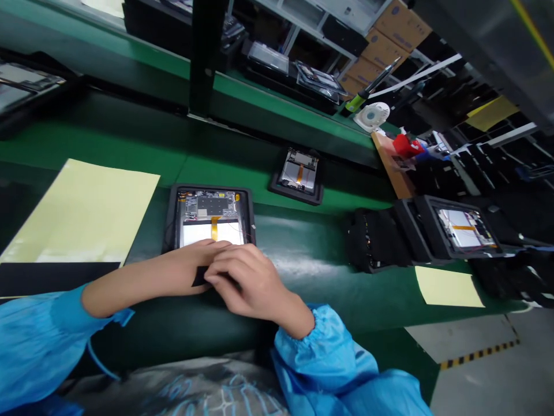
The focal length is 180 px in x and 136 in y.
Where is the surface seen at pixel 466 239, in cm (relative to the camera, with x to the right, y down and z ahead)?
(38.4, 8.4, 35.1)

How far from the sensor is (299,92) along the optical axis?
0.73 m

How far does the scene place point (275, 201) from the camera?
45.8cm

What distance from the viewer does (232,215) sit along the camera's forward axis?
1.215 ft

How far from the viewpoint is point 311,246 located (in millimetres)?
438

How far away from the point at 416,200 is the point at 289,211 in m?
0.28

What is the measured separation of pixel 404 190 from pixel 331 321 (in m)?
0.69

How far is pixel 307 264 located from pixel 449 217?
325mm

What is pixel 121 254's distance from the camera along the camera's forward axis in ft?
0.95

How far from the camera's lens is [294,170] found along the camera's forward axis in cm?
52.0

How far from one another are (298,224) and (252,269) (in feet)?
0.85

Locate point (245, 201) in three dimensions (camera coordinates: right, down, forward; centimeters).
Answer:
(-7.0, -1.9, 40.2)

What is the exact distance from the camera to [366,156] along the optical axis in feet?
2.77

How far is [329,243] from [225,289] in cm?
32.4

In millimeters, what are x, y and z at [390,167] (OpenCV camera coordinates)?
(506, -241, 778)

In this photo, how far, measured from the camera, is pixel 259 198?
0.44 m

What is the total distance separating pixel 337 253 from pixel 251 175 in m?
0.35

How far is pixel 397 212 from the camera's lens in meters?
0.36
